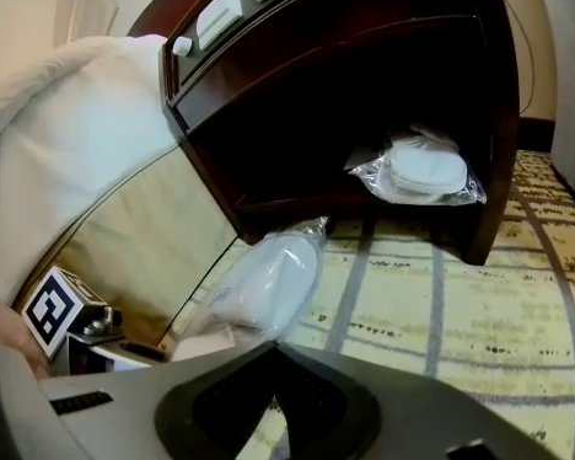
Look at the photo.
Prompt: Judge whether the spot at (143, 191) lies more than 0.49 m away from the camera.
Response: no

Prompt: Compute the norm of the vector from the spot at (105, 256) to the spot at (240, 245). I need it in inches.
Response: Around 12.9 in, point to point.

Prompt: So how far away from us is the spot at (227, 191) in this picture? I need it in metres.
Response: It's 0.408 m away.

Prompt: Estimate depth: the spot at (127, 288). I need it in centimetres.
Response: Its depth is about 27.2 cm.

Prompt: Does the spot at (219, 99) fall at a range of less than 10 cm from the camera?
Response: no

